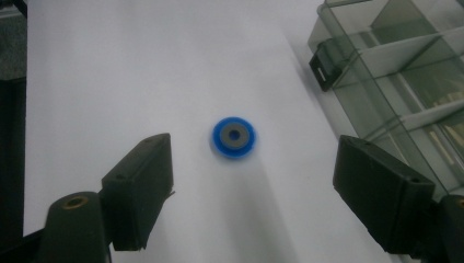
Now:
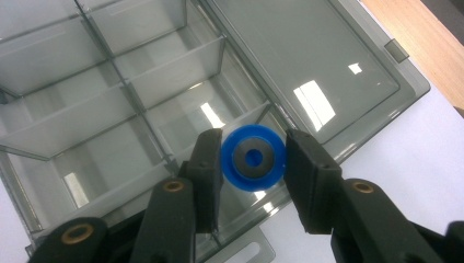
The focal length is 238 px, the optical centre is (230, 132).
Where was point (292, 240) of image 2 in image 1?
out of view
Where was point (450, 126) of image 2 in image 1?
out of view
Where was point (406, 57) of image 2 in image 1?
out of view
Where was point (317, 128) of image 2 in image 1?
out of view
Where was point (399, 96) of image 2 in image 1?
out of view
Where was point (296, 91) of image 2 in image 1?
out of view
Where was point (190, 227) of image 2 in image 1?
on the gripper
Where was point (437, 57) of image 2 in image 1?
out of view
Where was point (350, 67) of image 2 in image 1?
out of view
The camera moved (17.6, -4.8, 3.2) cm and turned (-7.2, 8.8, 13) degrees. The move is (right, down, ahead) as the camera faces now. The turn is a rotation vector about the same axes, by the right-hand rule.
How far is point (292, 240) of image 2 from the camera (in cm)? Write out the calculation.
In image 1: out of view, so can't triangulate
Depth ≈ 15.2 cm
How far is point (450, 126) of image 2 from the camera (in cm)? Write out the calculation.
In image 1: out of view, so can't triangulate
Depth ≈ 19.5 cm
